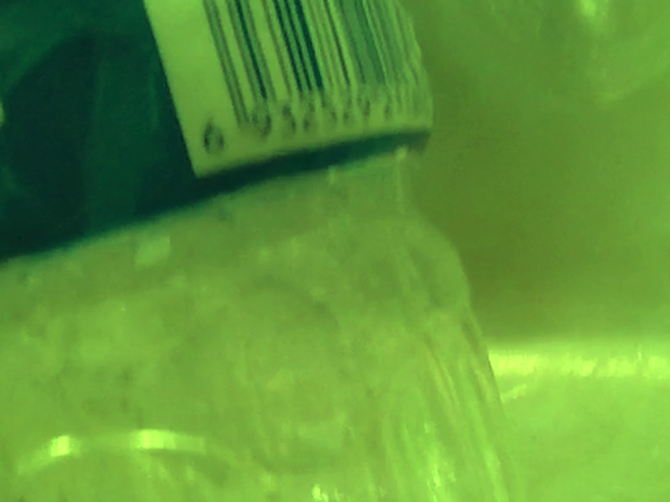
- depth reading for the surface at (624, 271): 11.6 cm.
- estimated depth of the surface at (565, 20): 10.3 cm.
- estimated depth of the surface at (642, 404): 12.4 cm.
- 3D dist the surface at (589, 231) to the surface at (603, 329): 1.9 cm.
